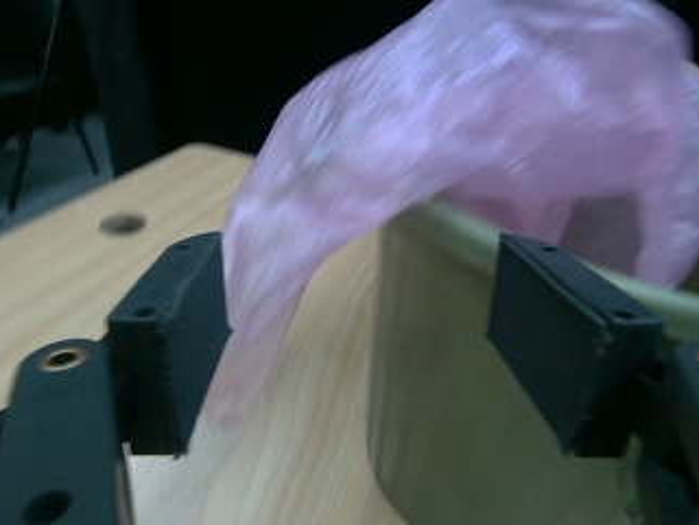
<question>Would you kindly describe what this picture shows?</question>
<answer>A dark two-jawed gripper is near a thin pink plastic bag draped over the rim of a pale greenish container on a table.</answer>
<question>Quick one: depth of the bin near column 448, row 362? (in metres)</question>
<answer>~0.19 m</answer>
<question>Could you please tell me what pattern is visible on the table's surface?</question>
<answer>The table's surface has a light wood-grain pattern.</answer>
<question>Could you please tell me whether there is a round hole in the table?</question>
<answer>Yes, there is a round hole in the table on the left side.</answer>
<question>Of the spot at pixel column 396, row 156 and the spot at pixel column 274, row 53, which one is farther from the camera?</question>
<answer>the spot at pixel column 274, row 53</answer>
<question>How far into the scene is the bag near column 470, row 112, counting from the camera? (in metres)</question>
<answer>~0.15 m</answer>
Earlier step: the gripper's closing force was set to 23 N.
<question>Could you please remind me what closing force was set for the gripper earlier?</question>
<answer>It was 23 N.</answer>
